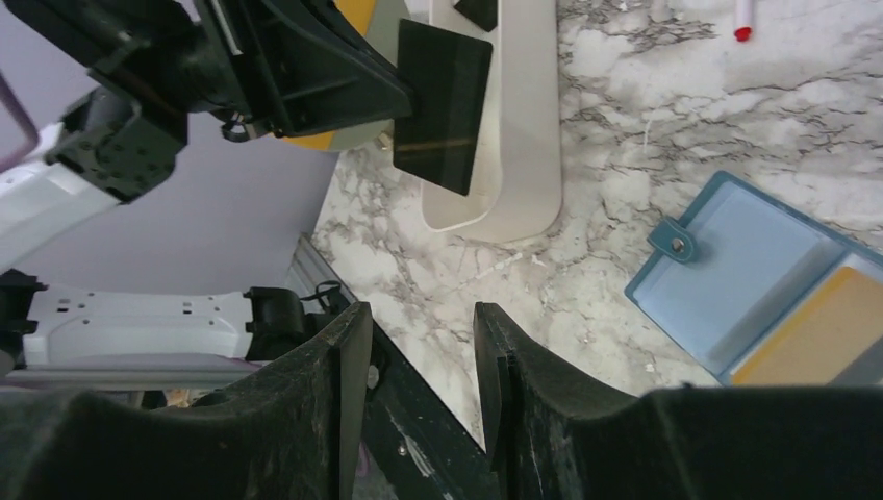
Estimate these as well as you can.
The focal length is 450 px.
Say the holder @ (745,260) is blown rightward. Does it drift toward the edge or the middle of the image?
the edge
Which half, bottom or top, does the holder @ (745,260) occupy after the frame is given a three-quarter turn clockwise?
top
